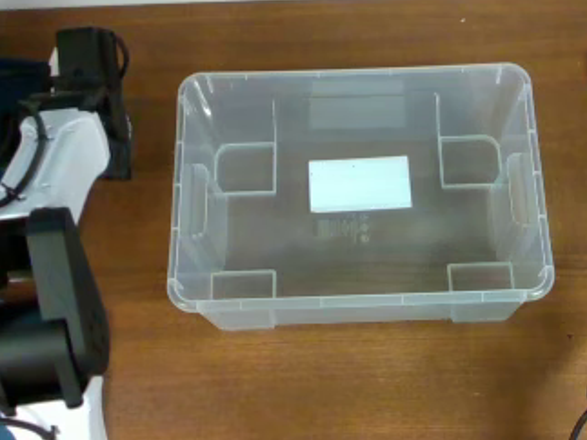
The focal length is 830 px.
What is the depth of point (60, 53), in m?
0.80
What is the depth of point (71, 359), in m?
0.57
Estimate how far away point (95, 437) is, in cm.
63.4
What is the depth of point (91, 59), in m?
0.80
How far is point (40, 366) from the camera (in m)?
0.57
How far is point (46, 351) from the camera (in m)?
0.57
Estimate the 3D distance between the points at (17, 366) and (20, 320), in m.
0.03
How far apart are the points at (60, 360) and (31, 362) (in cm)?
2.0
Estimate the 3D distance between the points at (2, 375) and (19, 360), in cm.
1.7
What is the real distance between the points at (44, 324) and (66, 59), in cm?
33.0
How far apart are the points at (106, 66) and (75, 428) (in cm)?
38.3
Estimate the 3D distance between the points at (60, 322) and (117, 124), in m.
0.25
